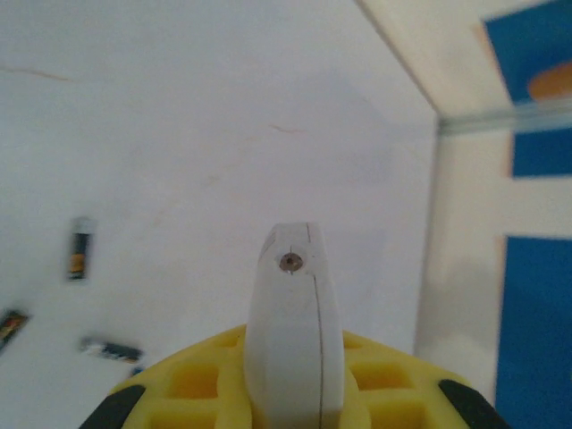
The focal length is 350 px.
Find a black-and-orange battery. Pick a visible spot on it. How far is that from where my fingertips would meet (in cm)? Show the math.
Where the fingertips would meet: pixel (292, 344), depth ≈ 9.4 cm
Black-and-orange battery: pixel (84, 225), depth ≈ 22.4 cm
Ahead = object depth - fingertip depth = 22.4 - 9.4 = 13.0 cm
Right of the fingertips ≈ -13.1 cm
Down from the fingertips ≈ -2.7 cm
Total distance = sqrt(ahead^2 + right^2 + down^2) = sqrt(13.0^2 + (-13.1)^2 + (-2.7)^2) = 18.7 cm
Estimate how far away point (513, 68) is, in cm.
57.3
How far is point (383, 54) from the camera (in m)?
0.537
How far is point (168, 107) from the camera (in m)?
0.269
